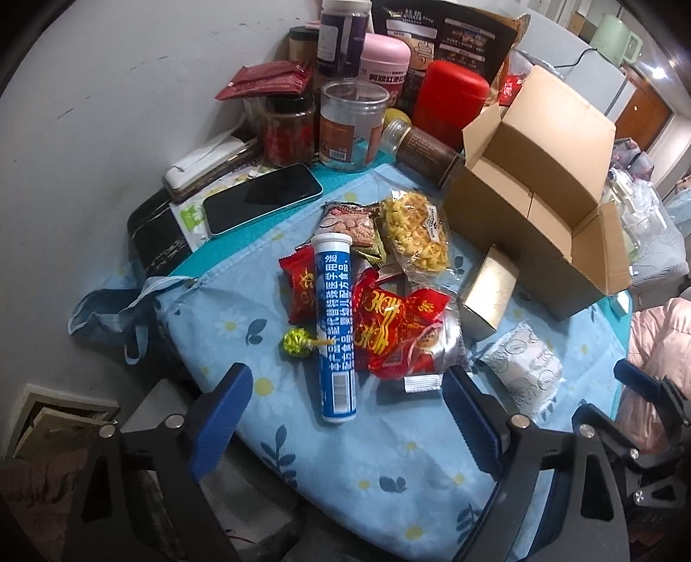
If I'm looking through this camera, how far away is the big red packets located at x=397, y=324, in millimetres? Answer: roughly 222 millimetres
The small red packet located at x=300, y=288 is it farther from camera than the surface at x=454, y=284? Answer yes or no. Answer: no
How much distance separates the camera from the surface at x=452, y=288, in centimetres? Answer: roughly 27.3 centimetres
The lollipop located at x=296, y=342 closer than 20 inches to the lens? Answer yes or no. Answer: yes
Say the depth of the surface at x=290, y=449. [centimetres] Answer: roughly 19.1 centimetres
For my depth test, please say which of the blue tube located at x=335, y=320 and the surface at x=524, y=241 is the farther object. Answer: the surface at x=524, y=241
